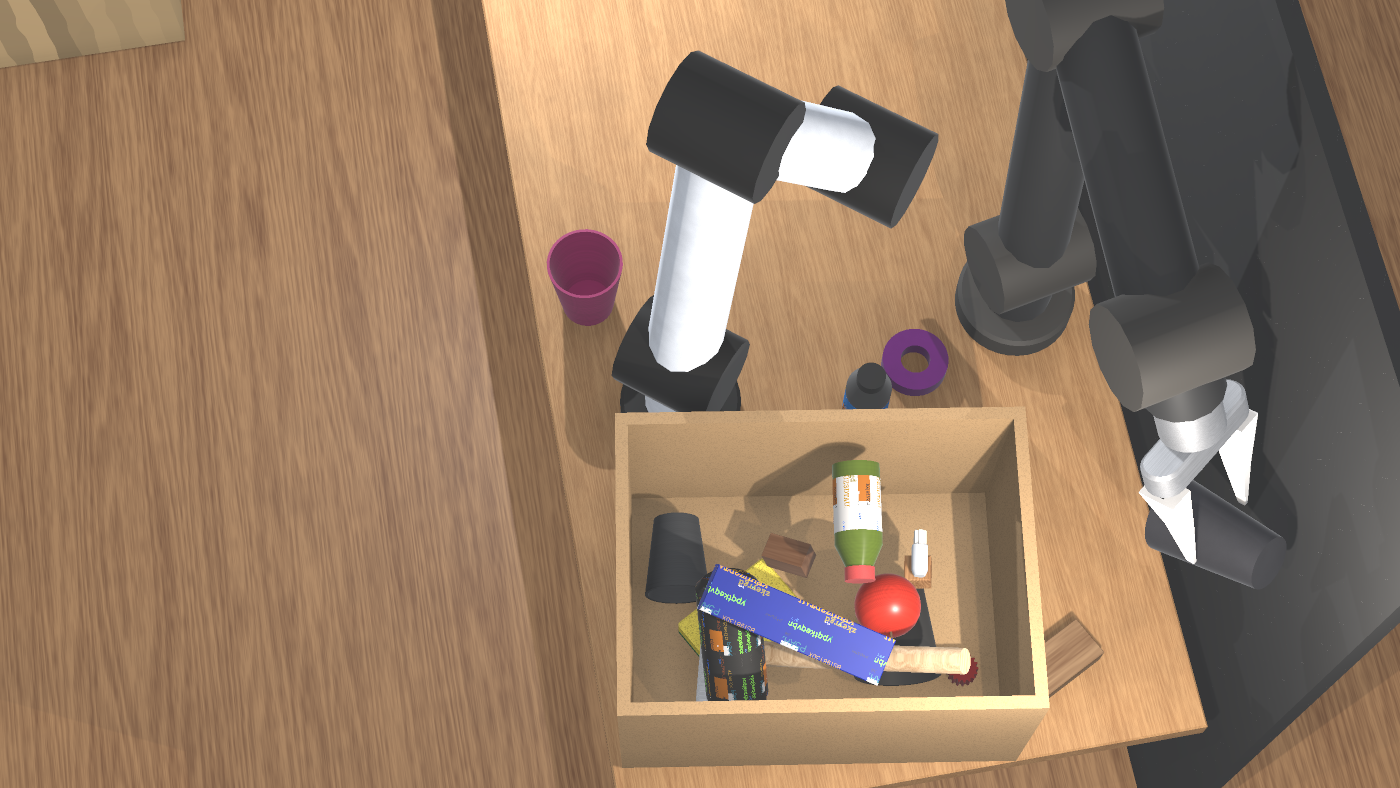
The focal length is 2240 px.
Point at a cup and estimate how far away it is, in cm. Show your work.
Pixel: (585, 274)
Edges: (571, 232), (607, 317)
Apparent size = sqrt((607 - 571)^2 + (317 - 232)^2) = 92 px
Physical size ≈ 9.9 cm
Depth = focal length * physical size / apparent size = 2240 * 9.9 / 92 = 241.0 cm
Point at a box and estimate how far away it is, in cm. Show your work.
Pixel: (796, 624)
Edges: (707, 586), (885, 662)
Apparent size = sqrt((885 - 707)^2 + (662 - 586)^2) = 194 px
Physical size ≈ 18.3 cm
Depth = focal length * physical size / apparent size = 2240 * 18.3 / 194 = 211.3 cm
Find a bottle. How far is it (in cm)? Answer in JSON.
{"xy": [868, 388], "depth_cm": 231.5}
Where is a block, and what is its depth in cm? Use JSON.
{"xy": [788, 555], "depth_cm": 228.6}
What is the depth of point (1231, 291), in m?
1.874
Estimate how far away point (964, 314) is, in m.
2.426
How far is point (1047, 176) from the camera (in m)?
2.147
